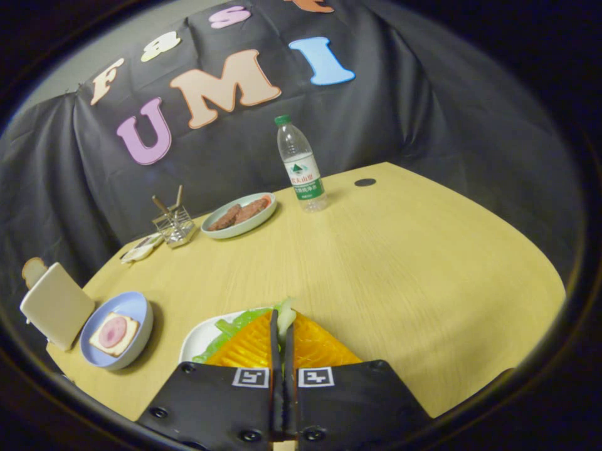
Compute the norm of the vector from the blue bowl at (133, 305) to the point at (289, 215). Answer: about 41.9 centimetres
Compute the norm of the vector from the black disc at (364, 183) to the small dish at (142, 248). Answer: about 75.2 centimetres
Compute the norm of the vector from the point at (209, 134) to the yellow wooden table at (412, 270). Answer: about 81.5 centimetres
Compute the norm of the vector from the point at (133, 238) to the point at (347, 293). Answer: about 112.4 centimetres
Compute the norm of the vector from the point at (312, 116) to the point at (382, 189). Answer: about 43.2 centimetres
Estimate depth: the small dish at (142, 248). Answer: about 55.0 centimetres
